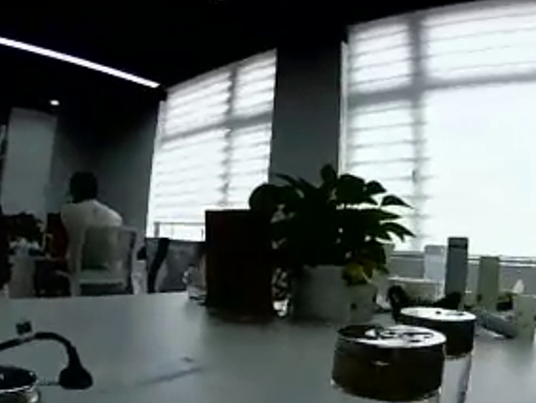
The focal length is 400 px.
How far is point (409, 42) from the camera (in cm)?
247.8
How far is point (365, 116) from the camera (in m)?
2.70
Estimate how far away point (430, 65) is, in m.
2.39
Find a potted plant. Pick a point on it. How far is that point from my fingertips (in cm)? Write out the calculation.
Where the fingertips would meet: pixel (262, 398), depth: about 12.4 cm
Potted plant: pixel (331, 229), depth: about 91.2 cm
Forward = object depth - fingertip depth = 91.2 - 12.4 = 78.8 cm
Right of the fingertips: about 14.3 cm
Down from the fingertips: about -8.6 cm
Straight-line distance = sqrt(forward^2 + right^2 + down^2) = sqrt(78.8^2 + 14.3^2 + (-8.6)^2) = 80.5 cm
